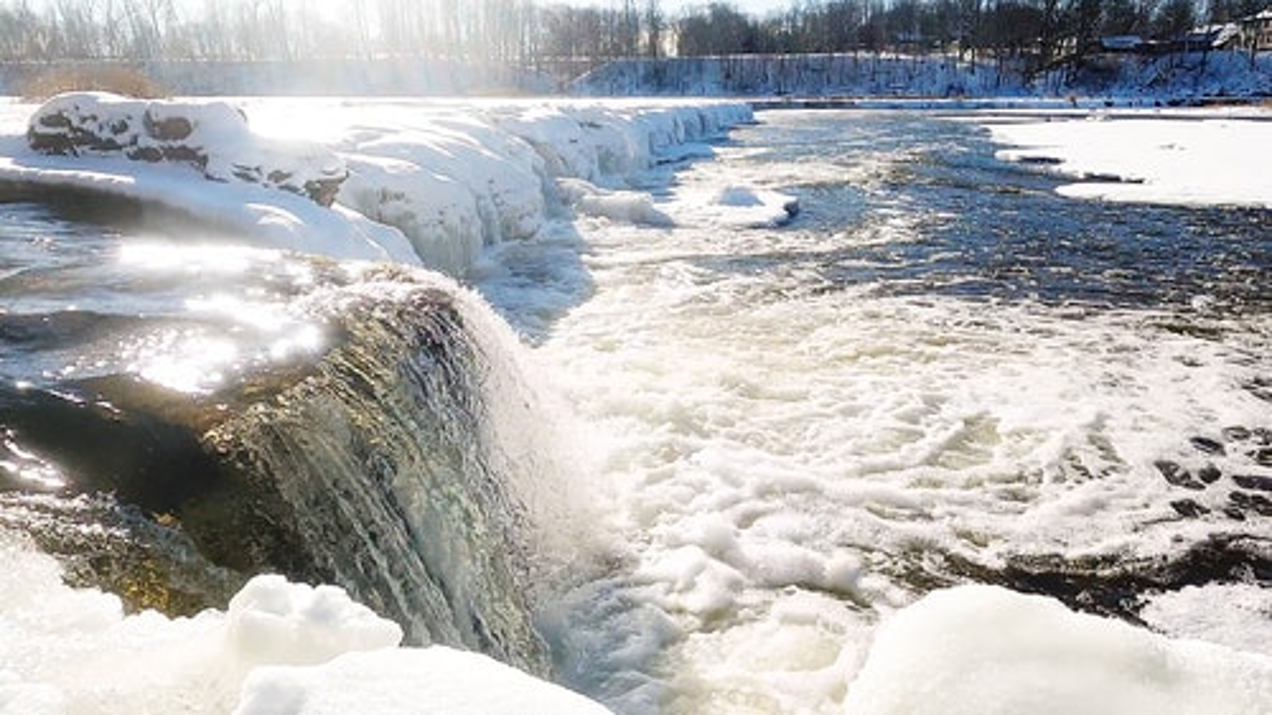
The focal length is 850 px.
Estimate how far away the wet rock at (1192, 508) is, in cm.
530.1
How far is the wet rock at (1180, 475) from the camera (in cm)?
574.6
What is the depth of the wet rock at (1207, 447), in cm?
617.2
